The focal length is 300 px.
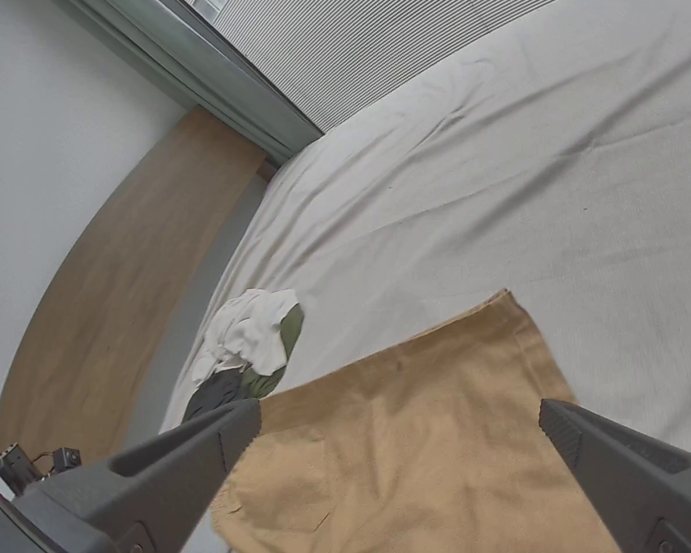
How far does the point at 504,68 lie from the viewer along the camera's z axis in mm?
467

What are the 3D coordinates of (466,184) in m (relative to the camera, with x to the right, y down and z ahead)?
(0.164, -0.126, 0.377)

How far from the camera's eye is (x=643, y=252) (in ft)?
0.563

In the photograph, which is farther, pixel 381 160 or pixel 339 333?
pixel 381 160

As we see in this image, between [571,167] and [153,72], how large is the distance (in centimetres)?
151.6

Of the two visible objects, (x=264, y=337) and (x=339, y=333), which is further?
(x=264, y=337)

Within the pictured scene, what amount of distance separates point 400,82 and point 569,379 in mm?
1088

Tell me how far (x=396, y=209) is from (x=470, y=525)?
419mm

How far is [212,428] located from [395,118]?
793 millimetres

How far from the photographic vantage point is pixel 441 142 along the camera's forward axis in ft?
1.574

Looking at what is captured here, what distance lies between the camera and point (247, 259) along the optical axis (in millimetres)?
937

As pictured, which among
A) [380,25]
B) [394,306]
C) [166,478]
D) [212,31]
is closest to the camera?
[166,478]

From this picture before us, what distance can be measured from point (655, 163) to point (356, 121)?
2.999 ft

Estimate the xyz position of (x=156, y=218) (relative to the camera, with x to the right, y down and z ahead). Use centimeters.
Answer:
(-67.8, -19.2, 99.0)

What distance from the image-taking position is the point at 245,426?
0.092 meters

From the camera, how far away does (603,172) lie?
22.7cm

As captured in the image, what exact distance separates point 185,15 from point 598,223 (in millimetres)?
1477

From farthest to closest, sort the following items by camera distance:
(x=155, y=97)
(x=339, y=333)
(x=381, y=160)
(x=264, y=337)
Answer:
(x=155, y=97)
(x=381, y=160)
(x=264, y=337)
(x=339, y=333)

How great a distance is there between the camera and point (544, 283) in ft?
0.771

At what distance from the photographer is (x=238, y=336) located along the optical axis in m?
0.584

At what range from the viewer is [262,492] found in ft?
1.071

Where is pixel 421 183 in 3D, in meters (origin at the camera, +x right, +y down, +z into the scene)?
(0.120, -0.148, 0.456)
